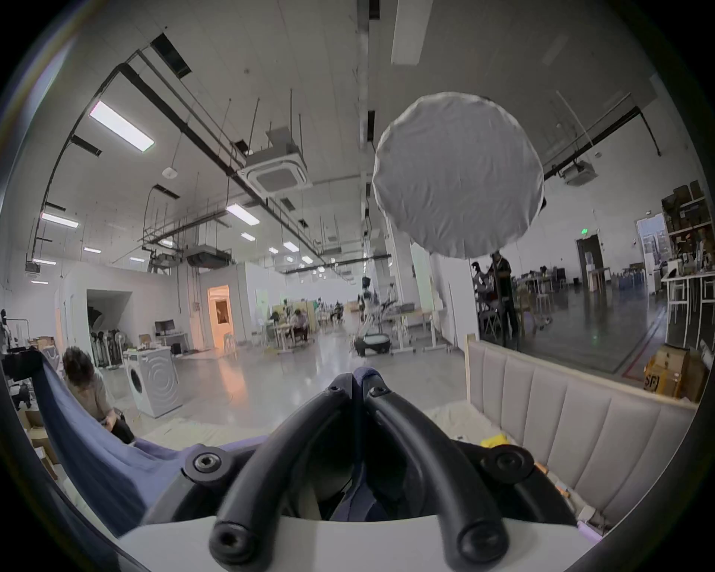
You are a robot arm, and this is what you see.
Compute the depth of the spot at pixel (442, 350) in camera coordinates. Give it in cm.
344.2 centimetres
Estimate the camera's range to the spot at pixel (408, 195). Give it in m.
0.972 metres
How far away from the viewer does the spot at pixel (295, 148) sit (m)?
2.763 metres
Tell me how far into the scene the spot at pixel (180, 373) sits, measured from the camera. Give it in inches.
139.0 inches
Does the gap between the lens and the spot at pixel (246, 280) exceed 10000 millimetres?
No
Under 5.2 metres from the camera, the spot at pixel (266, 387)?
Yes
